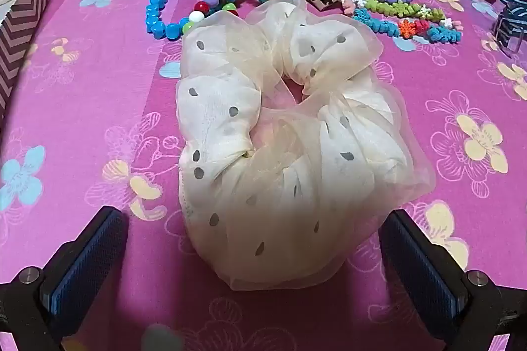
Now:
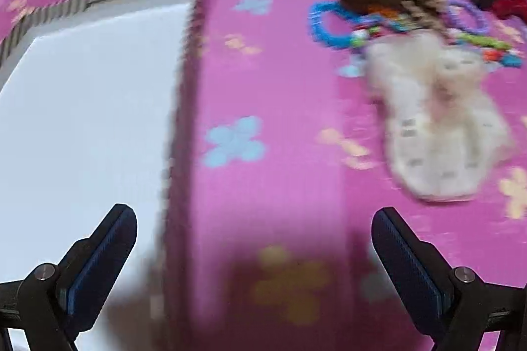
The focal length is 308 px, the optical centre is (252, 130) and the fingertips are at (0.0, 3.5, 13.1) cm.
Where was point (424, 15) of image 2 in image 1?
out of view
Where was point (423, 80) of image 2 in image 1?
[259, 75]
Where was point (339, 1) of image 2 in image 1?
out of view
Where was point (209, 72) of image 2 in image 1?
[23, 89]
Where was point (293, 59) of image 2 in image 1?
[110, 61]
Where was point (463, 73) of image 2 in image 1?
[333, 57]
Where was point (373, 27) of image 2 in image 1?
[223, 4]
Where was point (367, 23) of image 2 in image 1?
[211, 0]
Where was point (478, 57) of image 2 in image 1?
[367, 32]
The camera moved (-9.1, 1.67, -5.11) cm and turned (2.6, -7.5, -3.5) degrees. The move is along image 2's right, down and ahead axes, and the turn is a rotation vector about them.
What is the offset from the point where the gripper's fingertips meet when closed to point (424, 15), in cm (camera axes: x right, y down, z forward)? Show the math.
Match in image 1: out of view, so can't triangulate
Depth by eye ≈ 24.5 cm
Right of the camera ≈ 16.4 cm
Down from the camera ≈ -11.1 cm
Offset = (right, down, depth) - fingertips = (16.4, -11.1, 24.5) - (0.0, 3.5, 13.1) = (16.4, -14.6, 11.4) cm
Would closing now pinch that exact spot? no
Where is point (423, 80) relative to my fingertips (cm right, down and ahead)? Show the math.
Match in image 1: (259, 75)
Lens distortion: too large to triangulate
Depth by eye ≈ 17.4 cm
Right of the camera ≈ 11.0 cm
Down from the camera ≈ -3.3 cm
Offset = (right, down, depth) - fingertips = (11.0, -3.3, 17.4) - (0.0, 3.5, 13.1) = (11.0, -6.8, 4.3) cm
Would closing now pinch that exact spot? no
